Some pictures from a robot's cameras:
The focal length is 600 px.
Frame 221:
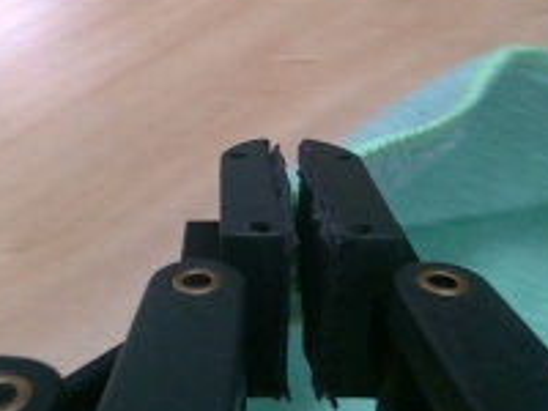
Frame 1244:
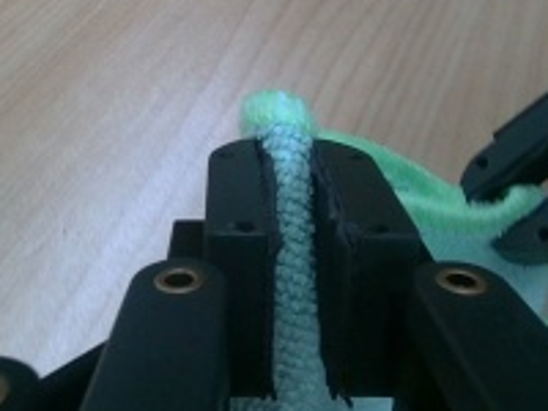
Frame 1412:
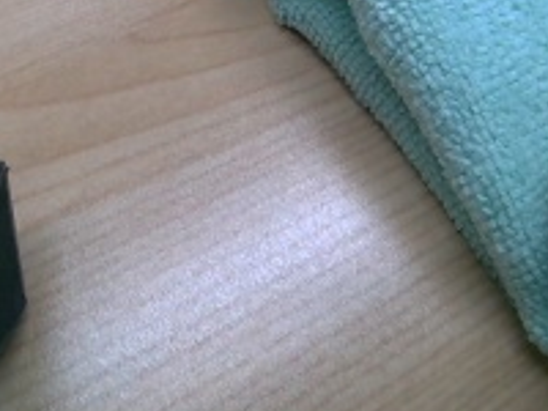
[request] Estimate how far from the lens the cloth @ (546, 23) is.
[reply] 10 centimeters.
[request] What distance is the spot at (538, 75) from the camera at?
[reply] 9 centimeters.
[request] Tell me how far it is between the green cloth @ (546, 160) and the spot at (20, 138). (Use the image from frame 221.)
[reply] 20 centimeters.
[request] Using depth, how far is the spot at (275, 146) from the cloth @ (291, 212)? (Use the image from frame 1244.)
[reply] 2 centimeters.
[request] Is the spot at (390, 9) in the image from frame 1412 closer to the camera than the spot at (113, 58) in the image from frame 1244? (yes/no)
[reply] Yes.
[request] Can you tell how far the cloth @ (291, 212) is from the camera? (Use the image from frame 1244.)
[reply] 11 centimeters.
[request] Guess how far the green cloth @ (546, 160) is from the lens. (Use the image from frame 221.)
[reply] 22 centimeters.
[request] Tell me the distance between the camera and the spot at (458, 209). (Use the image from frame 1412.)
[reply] 11 centimeters.
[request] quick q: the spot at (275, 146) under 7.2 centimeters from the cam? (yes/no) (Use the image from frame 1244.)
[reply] No.
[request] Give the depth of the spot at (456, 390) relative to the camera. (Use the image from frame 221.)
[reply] 6 centimeters.
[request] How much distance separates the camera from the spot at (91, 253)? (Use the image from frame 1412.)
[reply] 10 centimeters.
